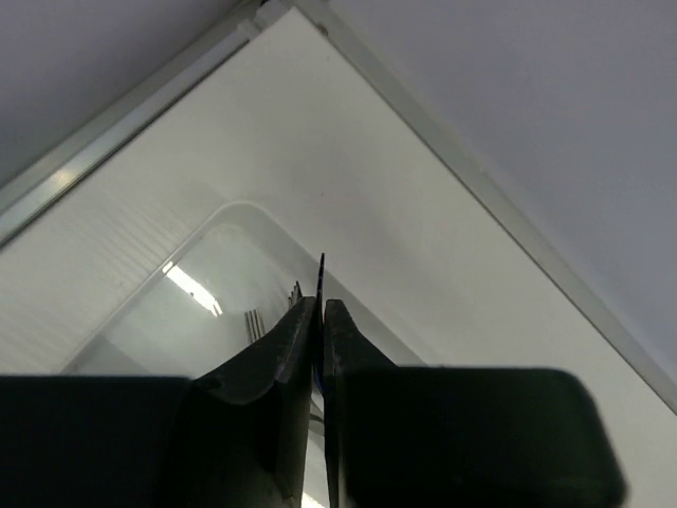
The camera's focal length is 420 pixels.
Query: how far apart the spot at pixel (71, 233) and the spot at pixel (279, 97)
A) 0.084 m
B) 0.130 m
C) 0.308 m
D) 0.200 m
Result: B
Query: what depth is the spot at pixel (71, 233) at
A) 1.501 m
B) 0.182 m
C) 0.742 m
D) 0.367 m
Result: B
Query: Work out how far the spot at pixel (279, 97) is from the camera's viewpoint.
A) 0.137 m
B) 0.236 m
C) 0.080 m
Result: B
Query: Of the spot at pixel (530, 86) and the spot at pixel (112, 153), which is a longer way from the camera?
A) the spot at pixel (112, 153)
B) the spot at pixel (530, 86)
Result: B
